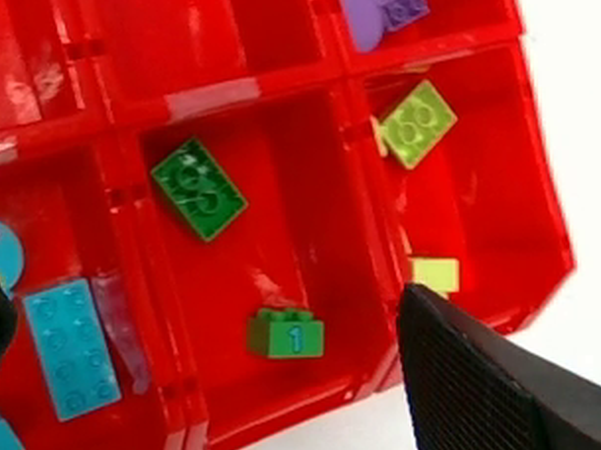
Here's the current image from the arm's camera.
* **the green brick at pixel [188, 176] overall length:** 1.9 inches
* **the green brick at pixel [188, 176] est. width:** 1.2 inches
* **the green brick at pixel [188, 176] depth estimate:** 16.1 inches
